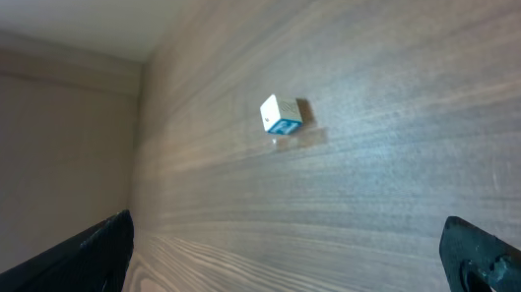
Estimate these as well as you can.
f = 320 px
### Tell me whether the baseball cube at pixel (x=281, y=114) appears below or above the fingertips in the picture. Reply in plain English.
In the picture, the baseball cube at pixel (x=281, y=114) is above the fingertips.

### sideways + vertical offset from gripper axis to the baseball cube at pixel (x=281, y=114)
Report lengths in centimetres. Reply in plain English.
To line the gripper up with the baseball cube at pixel (x=281, y=114) in its own frame, it should move 0.7 centimetres left and 6.2 centimetres down.

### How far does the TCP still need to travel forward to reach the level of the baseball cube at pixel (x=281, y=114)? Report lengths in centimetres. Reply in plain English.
Depth-wise, along the approach, the baseball cube at pixel (x=281, y=114) lies in front of the fingers by 21.9 centimetres.

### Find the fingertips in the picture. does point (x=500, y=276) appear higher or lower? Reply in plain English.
In the picture, point (x=500, y=276) appears lower than the fingertips.

